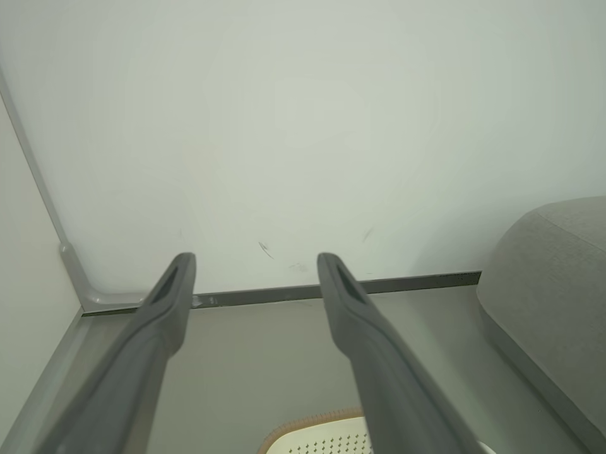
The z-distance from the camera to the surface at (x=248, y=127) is 67.9 cm.
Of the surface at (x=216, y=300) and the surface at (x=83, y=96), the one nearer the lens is the surface at (x=83, y=96).
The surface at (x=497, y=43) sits 67.1 cm from the camera.
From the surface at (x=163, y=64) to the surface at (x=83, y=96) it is 18.9 cm.
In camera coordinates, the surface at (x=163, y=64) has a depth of 60.1 cm.
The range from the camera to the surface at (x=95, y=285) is 79.4 cm.
